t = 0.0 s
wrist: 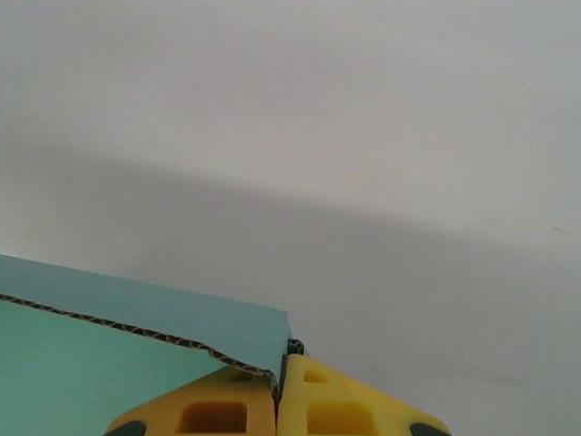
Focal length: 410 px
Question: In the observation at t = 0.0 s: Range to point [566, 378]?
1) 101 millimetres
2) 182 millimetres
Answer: 2) 182 millimetres

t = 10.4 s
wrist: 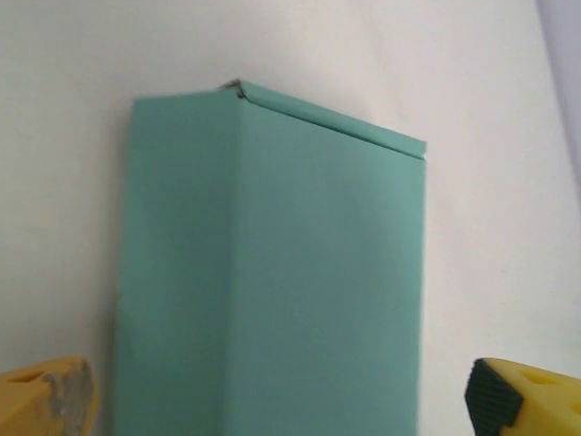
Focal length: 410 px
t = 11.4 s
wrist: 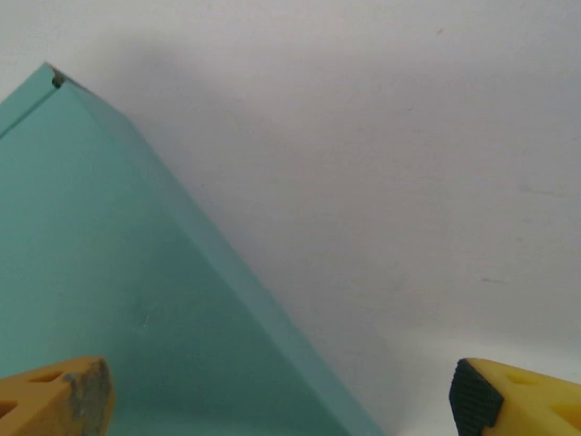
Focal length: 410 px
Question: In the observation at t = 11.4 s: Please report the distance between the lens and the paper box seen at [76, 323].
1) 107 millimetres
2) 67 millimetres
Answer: 1) 107 millimetres

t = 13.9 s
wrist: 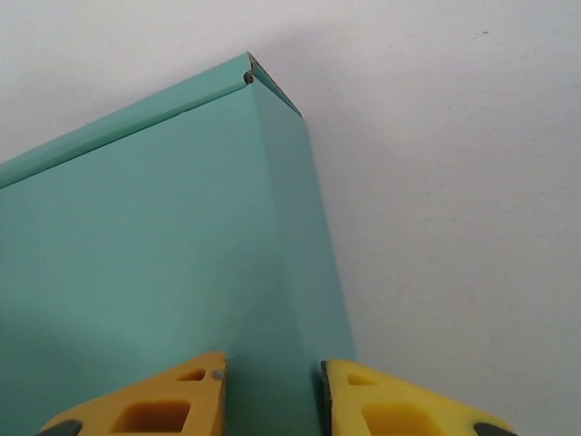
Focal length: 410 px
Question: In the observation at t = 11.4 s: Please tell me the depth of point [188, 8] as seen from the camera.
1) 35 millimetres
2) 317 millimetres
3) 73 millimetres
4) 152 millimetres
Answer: 4) 152 millimetres

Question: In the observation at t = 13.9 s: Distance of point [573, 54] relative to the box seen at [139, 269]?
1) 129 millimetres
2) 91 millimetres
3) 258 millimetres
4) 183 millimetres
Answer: 1) 129 millimetres

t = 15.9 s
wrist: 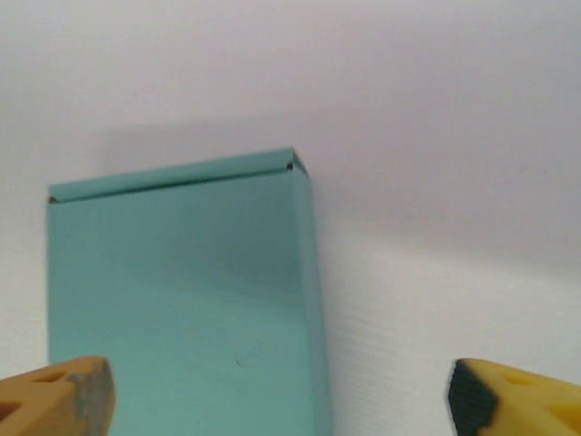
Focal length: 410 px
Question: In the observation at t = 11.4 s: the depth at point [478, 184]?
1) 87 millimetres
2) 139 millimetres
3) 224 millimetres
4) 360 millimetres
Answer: 2) 139 millimetres

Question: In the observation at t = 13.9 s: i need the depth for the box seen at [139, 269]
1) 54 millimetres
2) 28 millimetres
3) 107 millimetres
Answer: 3) 107 millimetres

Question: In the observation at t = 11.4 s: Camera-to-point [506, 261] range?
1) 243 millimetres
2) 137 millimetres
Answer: 2) 137 millimetres

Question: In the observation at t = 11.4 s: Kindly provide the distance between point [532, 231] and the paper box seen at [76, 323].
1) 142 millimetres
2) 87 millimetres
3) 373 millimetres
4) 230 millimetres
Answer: 1) 142 millimetres

